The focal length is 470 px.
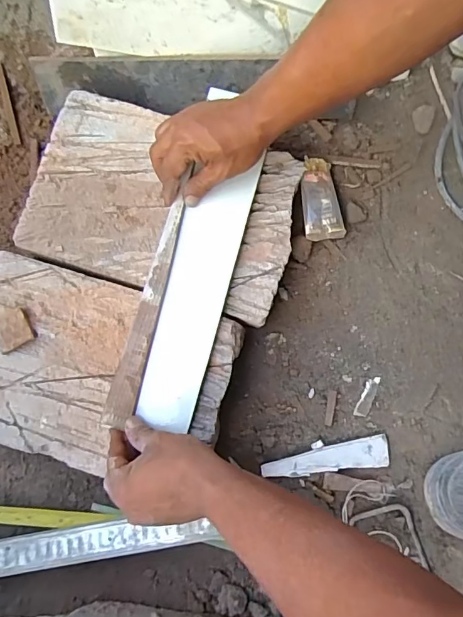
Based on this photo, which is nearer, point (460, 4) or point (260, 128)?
point (460, 4)

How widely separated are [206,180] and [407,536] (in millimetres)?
448

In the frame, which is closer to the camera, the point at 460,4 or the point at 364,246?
the point at 460,4

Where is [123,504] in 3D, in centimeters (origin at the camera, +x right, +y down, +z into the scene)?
(-9.2, 16.8, 40.3)

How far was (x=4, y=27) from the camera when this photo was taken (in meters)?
0.63

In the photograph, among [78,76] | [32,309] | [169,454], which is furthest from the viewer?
[78,76]

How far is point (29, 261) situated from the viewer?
20.63 inches

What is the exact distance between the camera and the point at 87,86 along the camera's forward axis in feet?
1.92

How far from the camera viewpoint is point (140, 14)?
1.700 ft

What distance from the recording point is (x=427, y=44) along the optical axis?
0.35 metres

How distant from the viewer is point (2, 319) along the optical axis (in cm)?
50.0

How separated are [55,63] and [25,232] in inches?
8.27

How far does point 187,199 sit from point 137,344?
0.17 metres

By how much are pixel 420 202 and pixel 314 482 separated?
37.1cm

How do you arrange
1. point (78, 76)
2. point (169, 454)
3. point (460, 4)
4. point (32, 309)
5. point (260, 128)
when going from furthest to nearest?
point (78, 76), point (32, 309), point (260, 128), point (169, 454), point (460, 4)

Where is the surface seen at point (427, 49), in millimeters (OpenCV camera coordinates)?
(149, -198, 358)

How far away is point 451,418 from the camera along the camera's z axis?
544 mm

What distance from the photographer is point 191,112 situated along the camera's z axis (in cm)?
46.3

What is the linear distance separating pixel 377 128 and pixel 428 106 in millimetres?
70

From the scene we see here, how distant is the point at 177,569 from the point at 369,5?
57.2 cm

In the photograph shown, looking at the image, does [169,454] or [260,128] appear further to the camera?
[260,128]

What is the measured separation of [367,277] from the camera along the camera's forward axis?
0.59 m

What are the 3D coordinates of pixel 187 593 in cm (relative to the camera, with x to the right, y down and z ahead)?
(-4.9, 31.8, 52.3)
